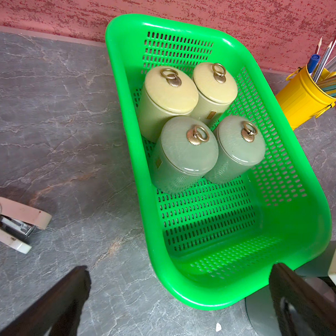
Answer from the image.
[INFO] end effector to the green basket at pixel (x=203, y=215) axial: 0.176 metres.
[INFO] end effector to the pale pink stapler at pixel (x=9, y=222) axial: 0.093 metres.
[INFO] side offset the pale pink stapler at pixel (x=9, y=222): Left 0.183 metres.
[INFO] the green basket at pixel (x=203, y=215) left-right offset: Right 0.038 metres.
